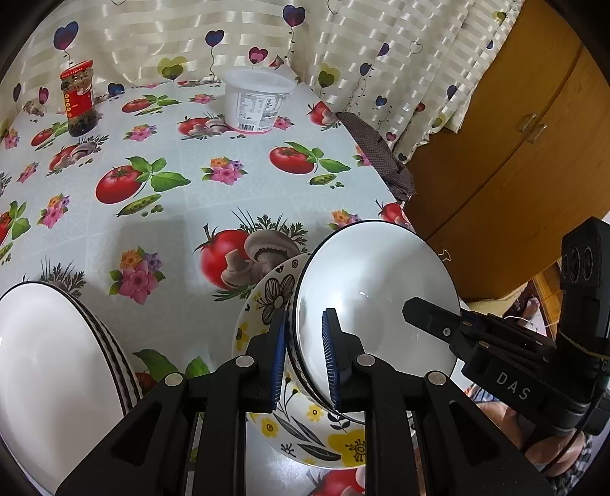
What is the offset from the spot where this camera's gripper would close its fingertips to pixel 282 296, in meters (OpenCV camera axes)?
(-0.015, -0.006, 0.034)

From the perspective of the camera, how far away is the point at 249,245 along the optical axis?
231 mm

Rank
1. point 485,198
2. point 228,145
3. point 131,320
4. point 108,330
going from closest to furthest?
point 108,330 → point 131,320 → point 228,145 → point 485,198

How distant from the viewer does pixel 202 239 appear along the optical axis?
21.8 centimetres

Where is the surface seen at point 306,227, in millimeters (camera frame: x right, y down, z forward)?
(3, -32, 268)

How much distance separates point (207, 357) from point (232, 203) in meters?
0.17

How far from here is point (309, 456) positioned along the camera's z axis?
0.356 feet

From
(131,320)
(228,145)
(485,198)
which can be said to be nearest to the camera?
(131,320)

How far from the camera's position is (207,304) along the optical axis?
18.9 cm

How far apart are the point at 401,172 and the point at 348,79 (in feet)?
1.06

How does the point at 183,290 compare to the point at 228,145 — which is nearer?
the point at 183,290

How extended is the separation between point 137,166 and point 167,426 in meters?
0.31

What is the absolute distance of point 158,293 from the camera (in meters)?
0.18

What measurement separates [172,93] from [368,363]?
1.851 ft

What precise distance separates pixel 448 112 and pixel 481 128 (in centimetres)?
14.2

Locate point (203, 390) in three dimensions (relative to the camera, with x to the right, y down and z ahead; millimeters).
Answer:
(-34, 46, 66)

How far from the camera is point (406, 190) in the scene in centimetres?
68.7

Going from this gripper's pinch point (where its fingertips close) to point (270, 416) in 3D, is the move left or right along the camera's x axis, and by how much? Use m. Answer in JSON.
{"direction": "left", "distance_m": 0.022}

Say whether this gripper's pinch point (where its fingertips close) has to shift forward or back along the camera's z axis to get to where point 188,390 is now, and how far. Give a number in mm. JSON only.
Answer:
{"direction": "back", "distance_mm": 67}

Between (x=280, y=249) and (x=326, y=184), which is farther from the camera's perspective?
(x=326, y=184)

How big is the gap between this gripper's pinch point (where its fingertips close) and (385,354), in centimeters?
7.3

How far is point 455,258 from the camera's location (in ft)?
2.81

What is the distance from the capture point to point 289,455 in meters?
0.10

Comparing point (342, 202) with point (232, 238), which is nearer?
point (232, 238)

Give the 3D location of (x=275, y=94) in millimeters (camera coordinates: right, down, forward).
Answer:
(-40, -232, 277)

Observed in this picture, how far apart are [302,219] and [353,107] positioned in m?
0.65

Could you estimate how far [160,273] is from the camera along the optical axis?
18.6 centimetres
